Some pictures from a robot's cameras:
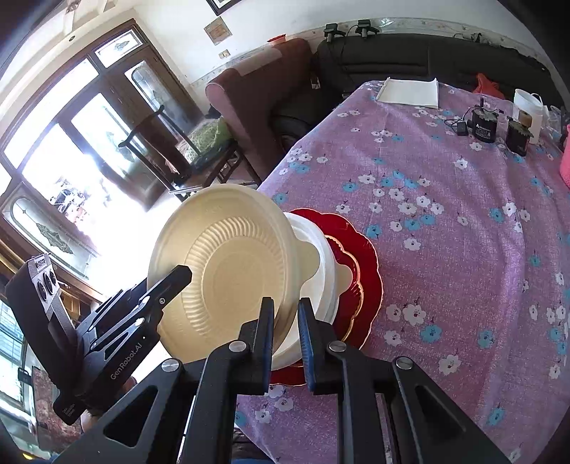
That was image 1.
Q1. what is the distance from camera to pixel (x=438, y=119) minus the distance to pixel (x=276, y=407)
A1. By about 14.5 centimeters.

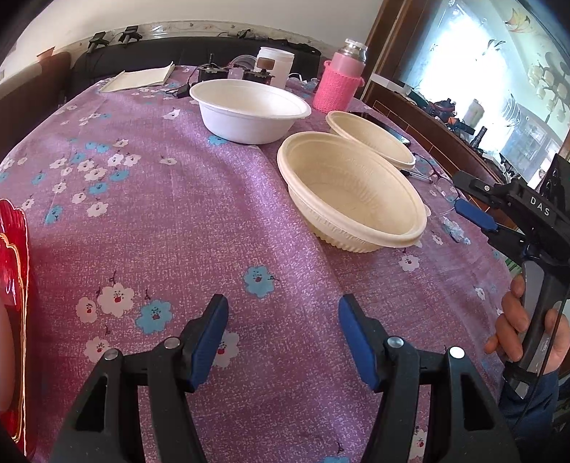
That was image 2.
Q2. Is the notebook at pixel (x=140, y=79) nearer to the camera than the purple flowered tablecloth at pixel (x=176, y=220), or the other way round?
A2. The purple flowered tablecloth is nearer.

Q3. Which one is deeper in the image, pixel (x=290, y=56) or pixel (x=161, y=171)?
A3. I think pixel (x=290, y=56).

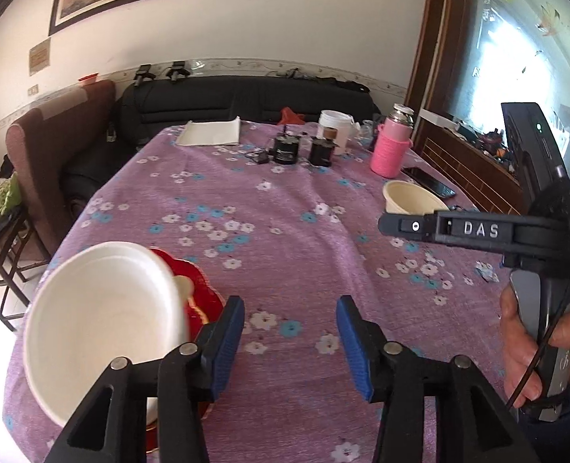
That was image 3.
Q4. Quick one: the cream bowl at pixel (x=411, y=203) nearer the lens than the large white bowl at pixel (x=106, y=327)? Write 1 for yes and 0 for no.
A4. 0

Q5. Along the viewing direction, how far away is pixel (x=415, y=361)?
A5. The depth is 6.4 centimeters.

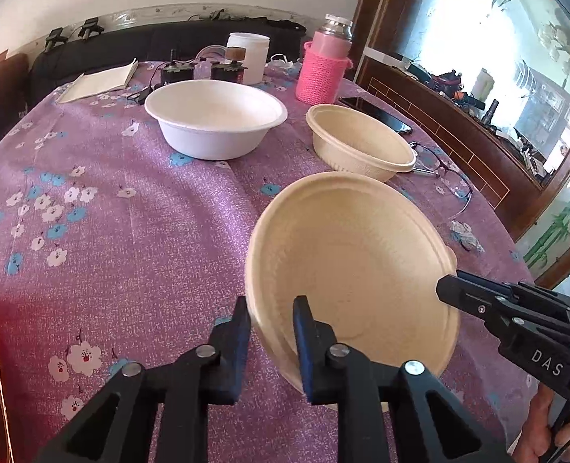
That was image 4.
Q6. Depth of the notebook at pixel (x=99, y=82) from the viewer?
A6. Around 36.3 centimeters.

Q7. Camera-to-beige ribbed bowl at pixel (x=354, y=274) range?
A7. Looks like 16.7 centimeters.

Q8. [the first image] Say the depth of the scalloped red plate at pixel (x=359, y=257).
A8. The scalloped red plate at pixel (x=359, y=257) sits about 22.1 centimeters away.

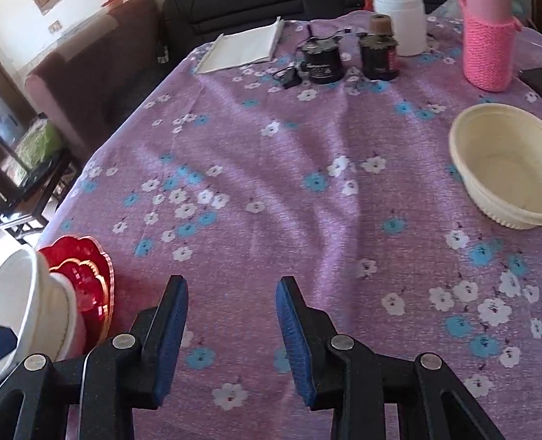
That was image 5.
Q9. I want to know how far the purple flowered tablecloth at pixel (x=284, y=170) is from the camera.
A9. Approximately 32.9 centimeters.

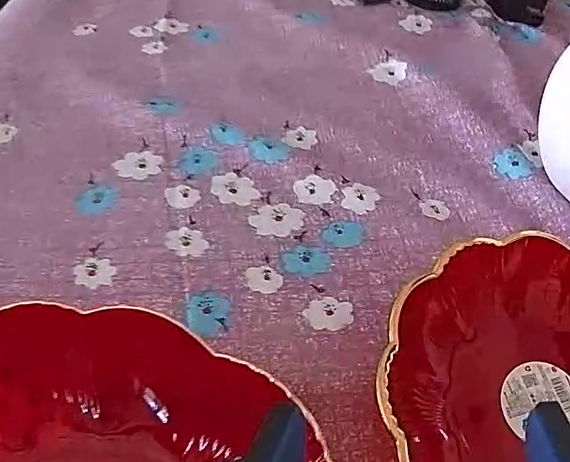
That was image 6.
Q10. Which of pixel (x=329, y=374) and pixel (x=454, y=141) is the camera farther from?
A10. Probably pixel (x=454, y=141).

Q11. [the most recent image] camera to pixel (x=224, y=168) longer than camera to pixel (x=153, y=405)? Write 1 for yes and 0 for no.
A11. 1

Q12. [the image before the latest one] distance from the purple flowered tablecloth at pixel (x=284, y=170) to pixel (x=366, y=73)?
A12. I'd say 21.6 centimeters.

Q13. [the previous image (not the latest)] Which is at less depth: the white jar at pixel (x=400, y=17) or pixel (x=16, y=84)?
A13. That would be the white jar at pixel (x=400, y=17).

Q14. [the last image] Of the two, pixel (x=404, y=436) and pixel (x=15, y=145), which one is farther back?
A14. Pixel (x=15, y=145) is further away.

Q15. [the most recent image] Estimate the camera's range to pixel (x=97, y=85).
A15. 33.0 centimeters or so.

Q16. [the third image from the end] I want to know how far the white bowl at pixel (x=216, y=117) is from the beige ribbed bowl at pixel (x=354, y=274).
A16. approx 24.3 centimeters

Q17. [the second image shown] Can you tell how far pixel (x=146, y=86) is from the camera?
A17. About 35.1 centimeters from the camera.

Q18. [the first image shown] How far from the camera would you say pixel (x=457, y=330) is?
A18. 16.1 centimeters, roughly.

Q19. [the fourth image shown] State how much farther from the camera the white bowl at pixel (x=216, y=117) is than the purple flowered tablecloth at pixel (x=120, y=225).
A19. Roughly 10.8 centimeters farther from the camera.

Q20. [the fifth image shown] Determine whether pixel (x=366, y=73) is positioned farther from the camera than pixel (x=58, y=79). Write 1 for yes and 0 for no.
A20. 0

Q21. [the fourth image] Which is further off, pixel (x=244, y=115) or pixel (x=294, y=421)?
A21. Farther: pixel (x=244, y=115)

